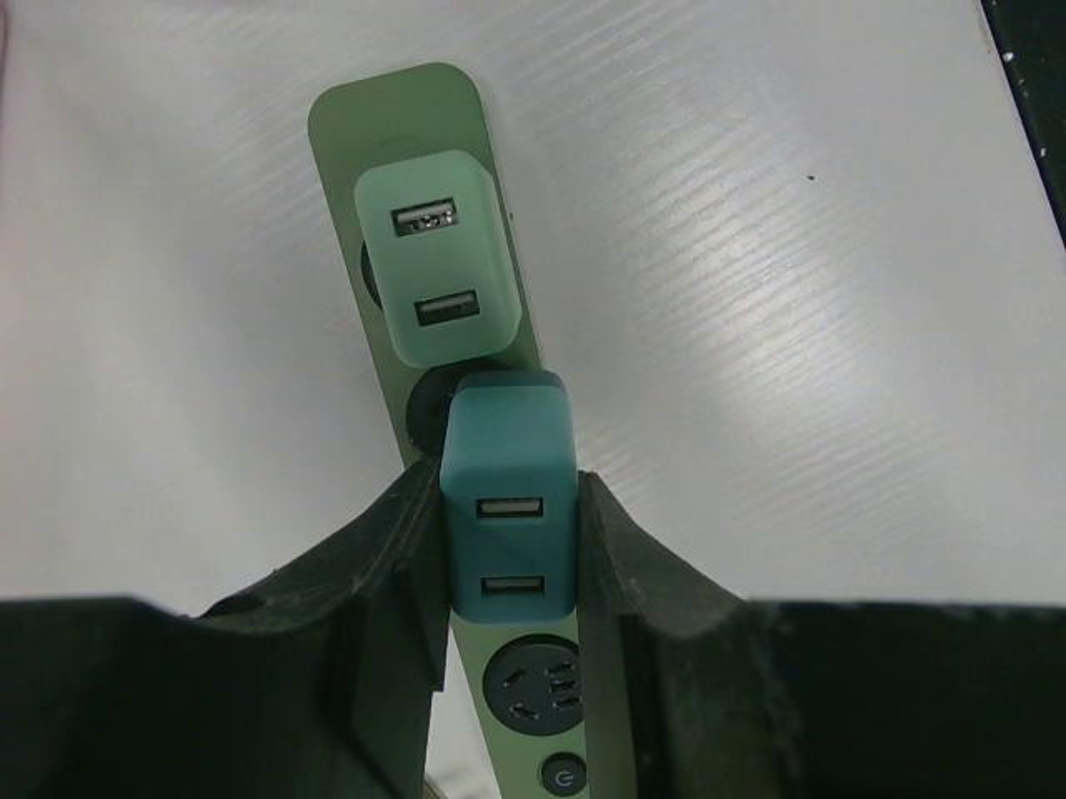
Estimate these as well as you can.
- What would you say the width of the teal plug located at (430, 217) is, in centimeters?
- It measures about 2.6 centimeters.
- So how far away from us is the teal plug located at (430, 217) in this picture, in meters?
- That's 0.125 meters.
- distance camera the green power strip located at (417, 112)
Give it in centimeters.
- Roughly 16.4 centimeters from the viewpoint.
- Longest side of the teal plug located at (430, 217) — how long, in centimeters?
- Best guess, 3.9 centimeters.
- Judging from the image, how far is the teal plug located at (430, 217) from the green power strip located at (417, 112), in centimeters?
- My estimate is 5.6 centimeters.
